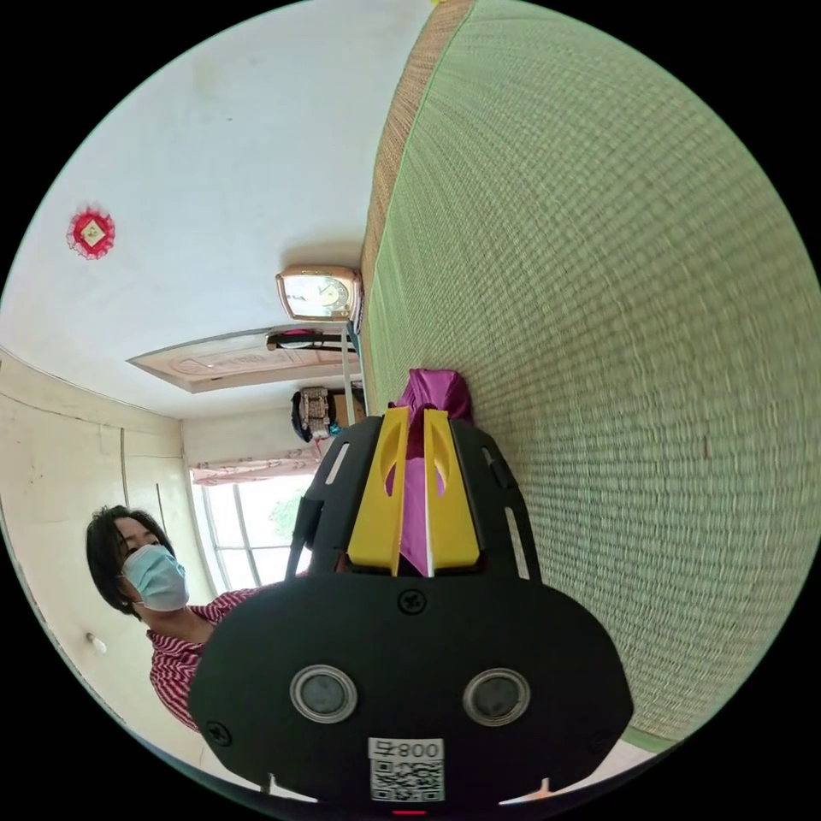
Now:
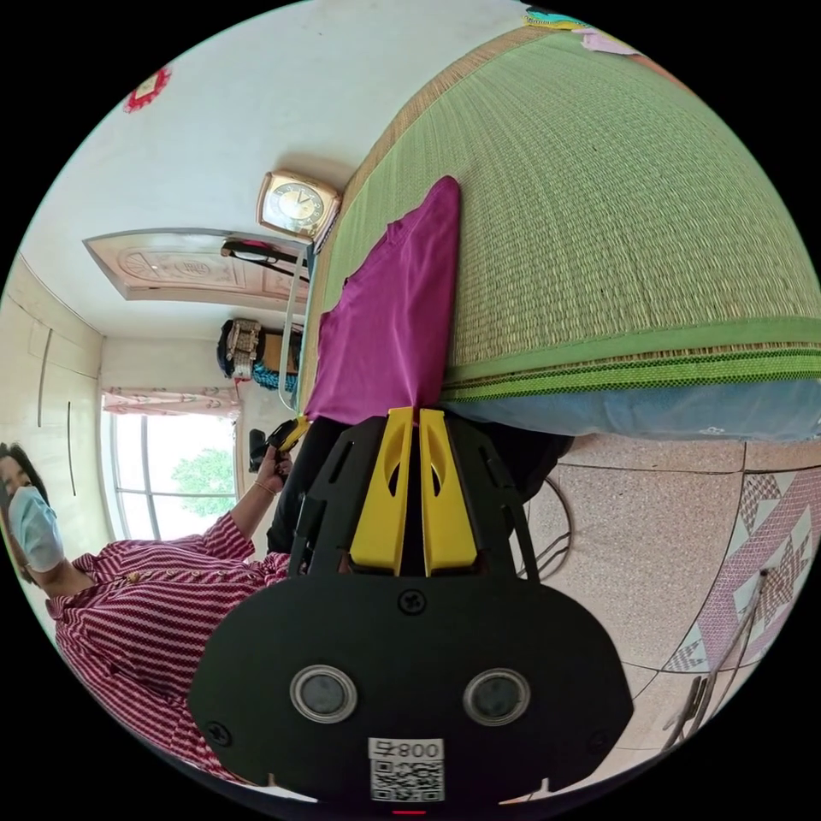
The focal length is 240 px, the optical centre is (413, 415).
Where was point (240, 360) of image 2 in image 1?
[316, 426]
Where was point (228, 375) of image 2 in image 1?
[307, 440]
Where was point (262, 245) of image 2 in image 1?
[305, 332]
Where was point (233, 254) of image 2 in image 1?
[279, 346]
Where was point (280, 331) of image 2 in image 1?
[343, 391]
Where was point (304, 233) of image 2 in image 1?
[339, 315]
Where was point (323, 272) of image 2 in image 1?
[369, 362]
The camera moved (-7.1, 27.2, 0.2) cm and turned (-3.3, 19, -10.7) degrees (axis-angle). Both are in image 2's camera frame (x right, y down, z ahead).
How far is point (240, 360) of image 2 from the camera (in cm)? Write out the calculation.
Same point in image 1: (316, 426)
Lens distortion: too large to triangulate
Depth ~ 201.7 cm
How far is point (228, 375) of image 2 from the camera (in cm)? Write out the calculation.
Same point in image 1: (307, 440)
Lens distortion: too large to triangulate
Depth ~ 204.8 cm
